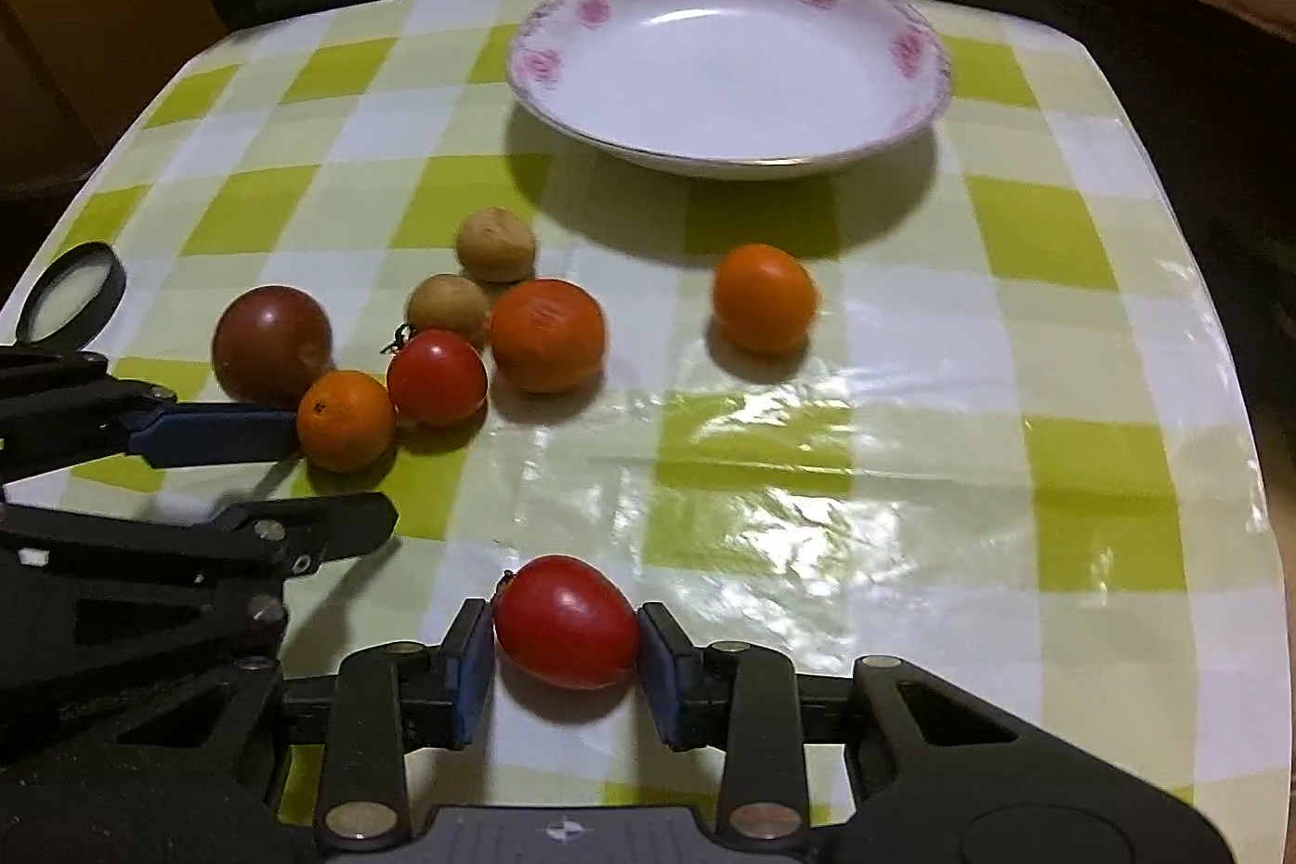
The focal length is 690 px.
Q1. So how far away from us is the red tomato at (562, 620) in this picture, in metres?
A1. About 0.134 m

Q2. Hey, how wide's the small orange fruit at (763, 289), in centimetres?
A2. About 3.1 cm

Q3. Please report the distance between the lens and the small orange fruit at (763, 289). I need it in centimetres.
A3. About 18.7 cm

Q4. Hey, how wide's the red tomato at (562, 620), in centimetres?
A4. About 3.1 cm

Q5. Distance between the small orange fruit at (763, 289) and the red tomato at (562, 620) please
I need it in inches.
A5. About 4.4 in

